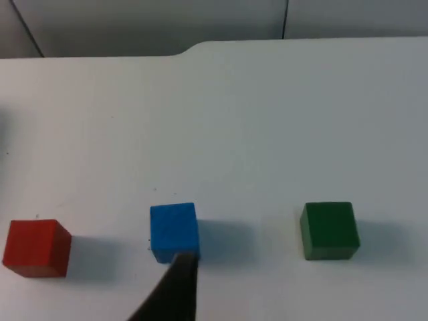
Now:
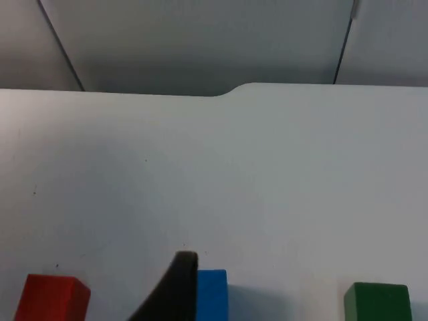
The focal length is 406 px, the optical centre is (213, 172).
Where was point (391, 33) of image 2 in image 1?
out of view
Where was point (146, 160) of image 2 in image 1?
[112, 117]
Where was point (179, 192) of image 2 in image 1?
[146, 144]
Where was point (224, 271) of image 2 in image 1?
[192, 203]
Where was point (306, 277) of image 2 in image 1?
[265, 206]
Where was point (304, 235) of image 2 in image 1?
[262, 171]
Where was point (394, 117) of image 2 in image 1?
[337, 64]
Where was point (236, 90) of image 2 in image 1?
[193, 48]
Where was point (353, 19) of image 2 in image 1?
out of view
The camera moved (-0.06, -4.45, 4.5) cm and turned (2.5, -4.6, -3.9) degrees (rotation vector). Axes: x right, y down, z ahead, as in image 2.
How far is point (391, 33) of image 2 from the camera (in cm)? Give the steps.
Same point in image 1: out of view, so can't triangulate
Depth ~ 53.6 cm
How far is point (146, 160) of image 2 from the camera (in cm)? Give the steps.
Same point in image 1: (112, 117)
Lens distortion: small
Corrected for the turn = (112, 117) rotated by (-2.5, 4.6, 3.9) degrees = (150, 130)
Shift in y = 130 - 160 = -30 px
Pixels from centre = 130 - 172 = -42 px
Depth = (focal length * move down - pixels from centre * move ahead) / shift = (406 * (-4.45) - (-42) * 4.5) / (-30) = (-1806.7 - (-189)) / (-30) = -1617.7 / (-30) = 53.9 cm
